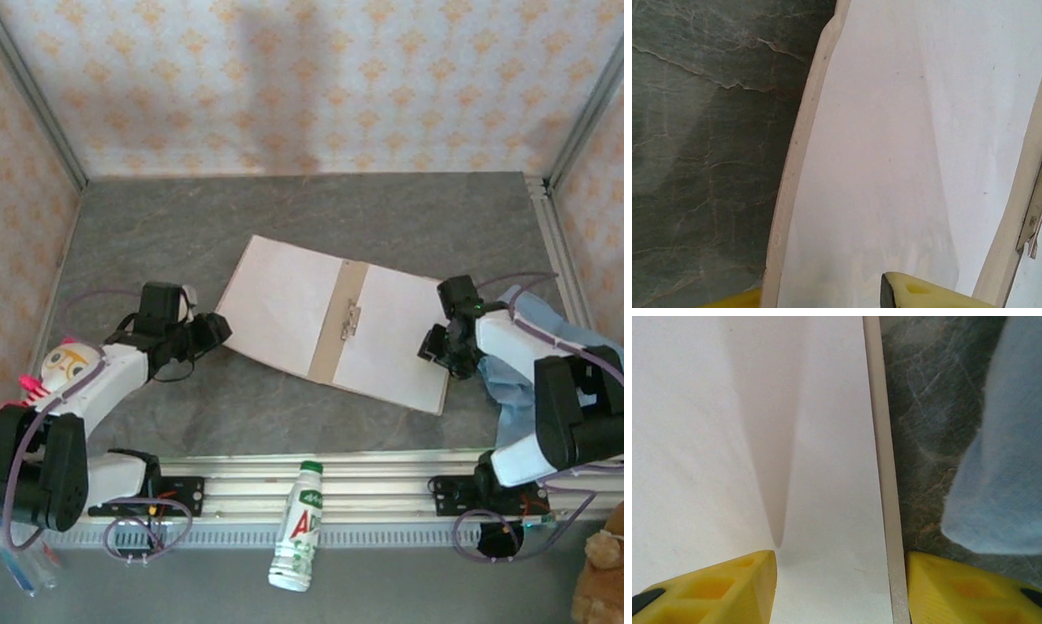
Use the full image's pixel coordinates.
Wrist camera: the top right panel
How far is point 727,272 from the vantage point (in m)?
0.134

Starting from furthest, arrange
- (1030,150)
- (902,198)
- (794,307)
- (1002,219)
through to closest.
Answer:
(1030,150)
(1002,219)
(902,198)
(794,307)

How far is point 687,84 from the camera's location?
12.4cm

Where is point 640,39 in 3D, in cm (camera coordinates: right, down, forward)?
(-6.9, -4.0, 11.4)

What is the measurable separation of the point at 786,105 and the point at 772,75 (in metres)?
0.014

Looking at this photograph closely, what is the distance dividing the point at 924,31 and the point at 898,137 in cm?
6.4

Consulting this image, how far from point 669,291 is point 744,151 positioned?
0.204 ft

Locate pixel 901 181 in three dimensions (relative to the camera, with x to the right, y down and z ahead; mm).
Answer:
(36, 16, 182)

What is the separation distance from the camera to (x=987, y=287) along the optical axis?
0.251m

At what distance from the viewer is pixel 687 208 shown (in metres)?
0.125

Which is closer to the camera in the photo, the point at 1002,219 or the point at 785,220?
the point at 785,220

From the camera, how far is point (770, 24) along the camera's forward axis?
0.470 ft

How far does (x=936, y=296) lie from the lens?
75mm

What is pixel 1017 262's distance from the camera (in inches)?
11.07

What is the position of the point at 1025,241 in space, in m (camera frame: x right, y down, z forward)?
(0.168, 0.078, 0.287)

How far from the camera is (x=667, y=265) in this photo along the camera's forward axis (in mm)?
121

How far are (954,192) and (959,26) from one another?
10.7cm

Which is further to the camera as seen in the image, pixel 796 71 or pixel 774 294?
pixel 796 71

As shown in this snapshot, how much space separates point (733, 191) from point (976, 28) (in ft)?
0.631

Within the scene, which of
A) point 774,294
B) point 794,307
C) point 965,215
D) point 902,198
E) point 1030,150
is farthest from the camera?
point 1030,150

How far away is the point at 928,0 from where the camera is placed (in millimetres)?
190

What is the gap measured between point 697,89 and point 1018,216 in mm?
270

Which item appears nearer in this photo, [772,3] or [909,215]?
[772,3]
